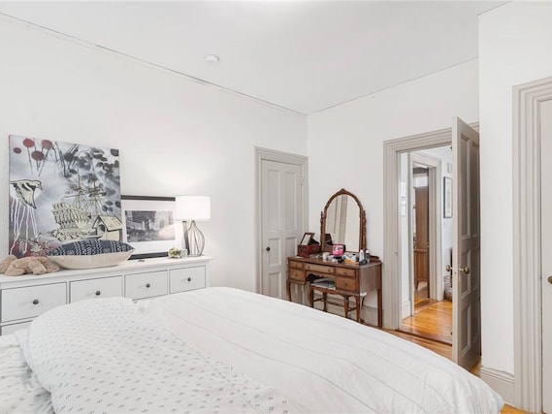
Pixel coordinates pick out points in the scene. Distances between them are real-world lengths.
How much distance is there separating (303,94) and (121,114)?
2010 mm

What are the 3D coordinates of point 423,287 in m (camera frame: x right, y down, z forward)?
(2.47, 1.35, 5.38)

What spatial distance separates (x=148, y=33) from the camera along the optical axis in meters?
2.43

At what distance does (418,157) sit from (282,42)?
270 centimetres

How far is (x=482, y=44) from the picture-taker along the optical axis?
2349 millimetres

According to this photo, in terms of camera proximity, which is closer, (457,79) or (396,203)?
(457,79)

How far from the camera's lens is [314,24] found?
93.5 inches

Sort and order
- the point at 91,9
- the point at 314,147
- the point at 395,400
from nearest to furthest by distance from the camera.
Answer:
the point at 395,400
the point at 91,9
the point at 314,147

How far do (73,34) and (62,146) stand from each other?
89 centimetres

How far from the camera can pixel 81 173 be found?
2464 millimetres

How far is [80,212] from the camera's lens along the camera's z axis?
2424 millimetres

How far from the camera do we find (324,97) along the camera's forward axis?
383cm

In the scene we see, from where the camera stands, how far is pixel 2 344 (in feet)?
3.86

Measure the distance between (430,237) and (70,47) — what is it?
506 cm

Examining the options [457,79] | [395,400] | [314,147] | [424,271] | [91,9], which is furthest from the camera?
[424,271]

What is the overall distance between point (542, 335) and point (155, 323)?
2.37 meters

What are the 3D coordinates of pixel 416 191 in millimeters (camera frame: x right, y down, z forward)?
(2369, -262, 5401)

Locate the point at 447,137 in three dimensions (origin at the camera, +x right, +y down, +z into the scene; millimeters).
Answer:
(1700, -692, 3184)

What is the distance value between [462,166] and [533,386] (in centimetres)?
150

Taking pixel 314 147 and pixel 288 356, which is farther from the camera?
pixel 314 147

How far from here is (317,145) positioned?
4.34m

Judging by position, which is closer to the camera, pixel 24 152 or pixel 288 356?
pixel 288 356

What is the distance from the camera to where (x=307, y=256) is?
4.03 m
